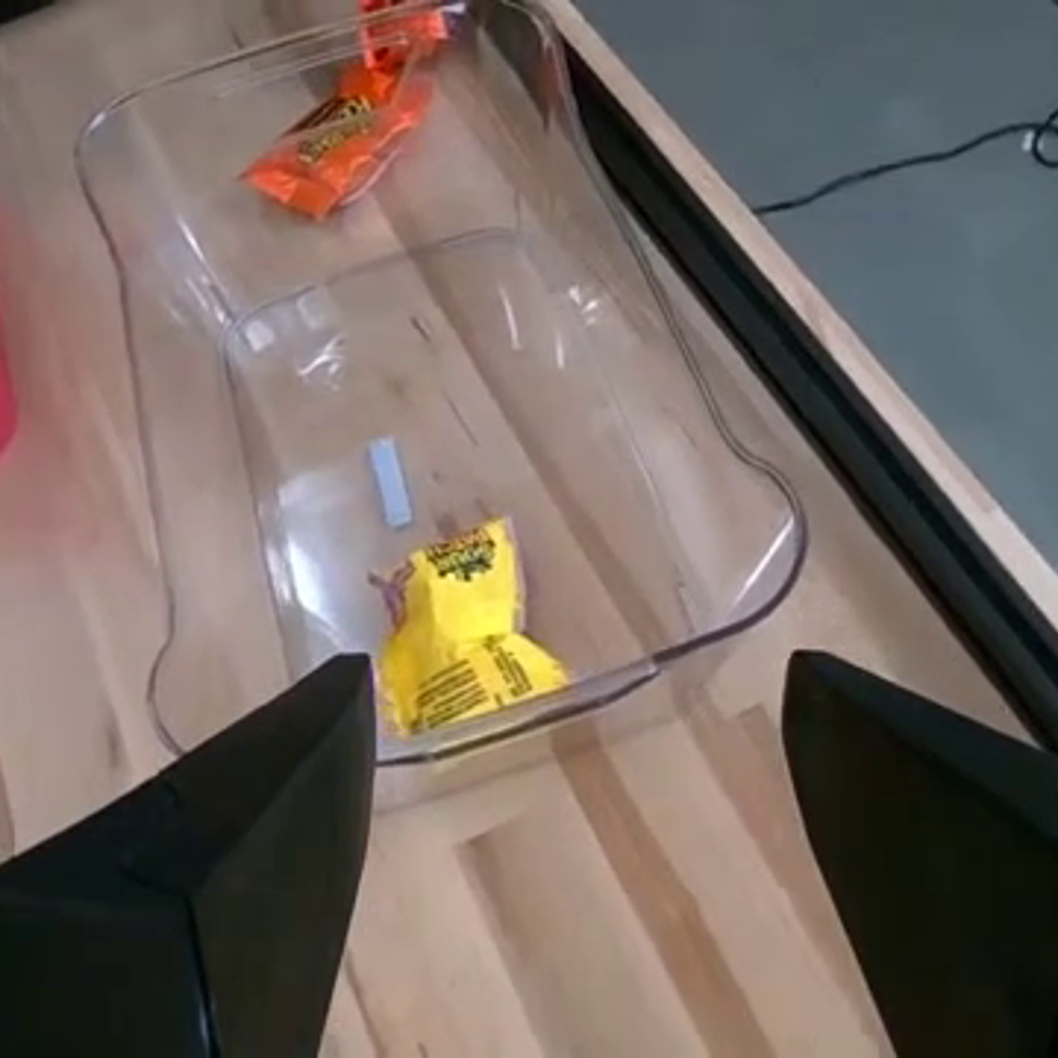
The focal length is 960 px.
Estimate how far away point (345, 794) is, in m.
0.09
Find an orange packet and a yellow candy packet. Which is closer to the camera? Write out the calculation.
Orange packet: at (318, 166), depth ≈ 43.4 cm
Yellow candy packet: at (462, 659), depth ≈ 30.9 cm
Compare the depths: 30.9 < 43.4
Answer: yellow candy packet
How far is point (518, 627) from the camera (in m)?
0.32
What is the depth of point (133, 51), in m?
0.51
